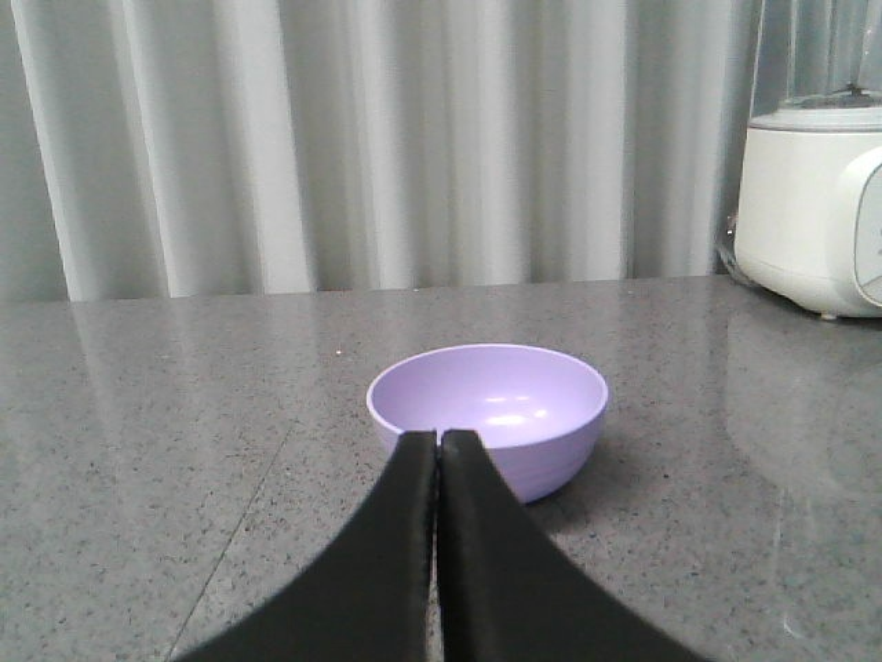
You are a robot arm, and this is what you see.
- Does reaching the bowl at pixel <534, 400> mean moving the hand left or right?
- Right.
- Suppose you drive the end effector forward by 200 millimetres. Would you still come up short of the bowl at pixel <534, 400>? (yes/no)
- Yes.
